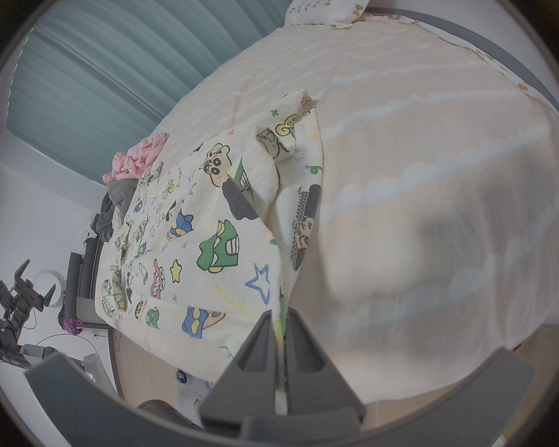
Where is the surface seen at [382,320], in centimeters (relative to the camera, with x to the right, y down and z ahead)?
(6.2, 5.7, 7.6)

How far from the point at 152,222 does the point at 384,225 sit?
1.180 feet

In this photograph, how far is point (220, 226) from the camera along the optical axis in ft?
0.41

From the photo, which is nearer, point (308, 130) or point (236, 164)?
point (308, 130)

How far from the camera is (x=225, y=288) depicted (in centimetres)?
10.3

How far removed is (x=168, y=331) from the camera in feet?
0.46

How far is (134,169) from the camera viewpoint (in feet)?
1.45

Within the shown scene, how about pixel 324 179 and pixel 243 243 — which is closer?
pixel 243 243

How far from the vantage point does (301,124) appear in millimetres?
154

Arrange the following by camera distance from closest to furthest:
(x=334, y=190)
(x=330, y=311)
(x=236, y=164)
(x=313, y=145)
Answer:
(x=330, y=311), (x=334, y=190), (x=313, y=145), (x=236, y=164)

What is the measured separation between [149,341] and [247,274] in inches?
10.38

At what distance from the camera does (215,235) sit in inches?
5.00

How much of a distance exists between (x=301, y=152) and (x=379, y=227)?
9.3 centimetres

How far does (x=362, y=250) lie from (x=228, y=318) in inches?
4.19

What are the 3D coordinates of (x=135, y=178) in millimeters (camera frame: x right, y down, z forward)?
(-538, -173, 456)

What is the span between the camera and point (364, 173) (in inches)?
4.26

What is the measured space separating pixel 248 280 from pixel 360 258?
7.2 centimetres

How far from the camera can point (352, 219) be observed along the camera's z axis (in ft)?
0.34

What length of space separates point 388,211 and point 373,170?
0.03 m

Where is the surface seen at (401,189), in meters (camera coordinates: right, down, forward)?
(0.084, -0.023, 0.092)

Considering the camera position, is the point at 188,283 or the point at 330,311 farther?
the point at 188,283

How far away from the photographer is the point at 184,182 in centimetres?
23.7

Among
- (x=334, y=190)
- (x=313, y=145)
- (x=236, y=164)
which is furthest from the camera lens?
(x=236, y=164)
